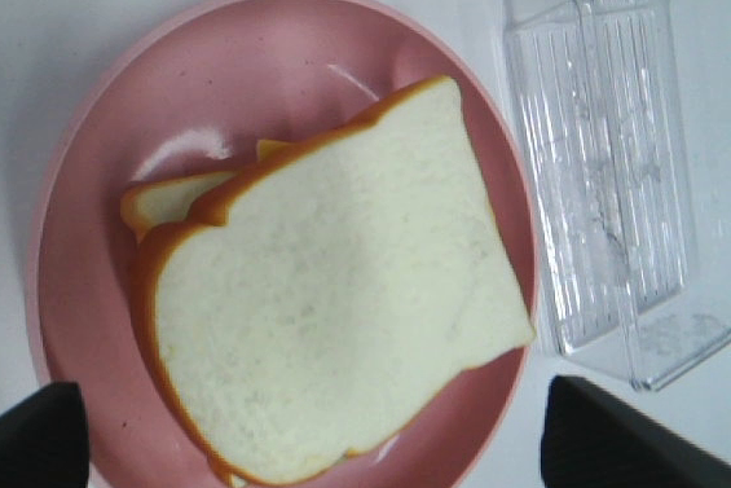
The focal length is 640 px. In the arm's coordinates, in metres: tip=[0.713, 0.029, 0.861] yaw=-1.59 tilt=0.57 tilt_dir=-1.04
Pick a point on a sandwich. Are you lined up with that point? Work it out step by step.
Sandwich: pixel (330, 313)
Where the gripper would land: (192, 349)
Error right in the picture ~ 0.045 m
Error up in the picture ~ 0.008 m
Picture right, in the arm's axes = (cos(yaw), sin(yaw)) = (cos(-1.59), sin(-1.59)) = (-0.019, -1.000)
Picture up, in the arm's axes = (-sin(yaw), cos(yaw)) = (1.000, -0.019)
Move = error right * picture right + error up * picture up = 0.045 * (-0.019, -1.000) + 0.008 * (1.000, -0.019) = (0.007, -0.045) m
Goal = tip + move = (0.713, 0.029) + (0.007, -0.045) = (0.720, -0.016) m
Length of the move = sqrt(0.007**2 + (-0.045)**2) = 0.046 m
Lined up (within 0.02 m)? 0.046 >= 0.02, so no
